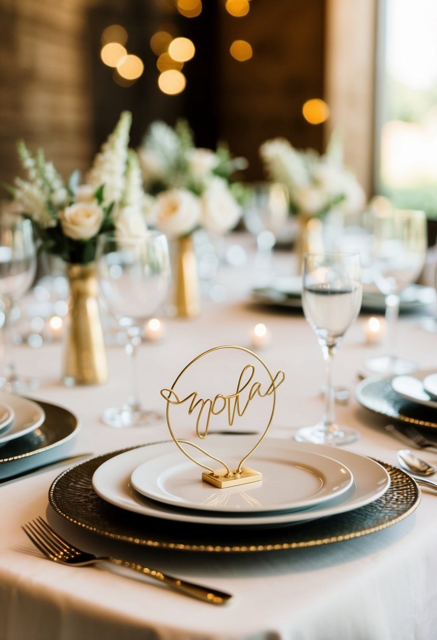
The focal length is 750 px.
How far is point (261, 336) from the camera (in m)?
1.607
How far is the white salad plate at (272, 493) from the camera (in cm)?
76.4
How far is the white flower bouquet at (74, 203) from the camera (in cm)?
137.7
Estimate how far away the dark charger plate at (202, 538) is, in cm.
69.2
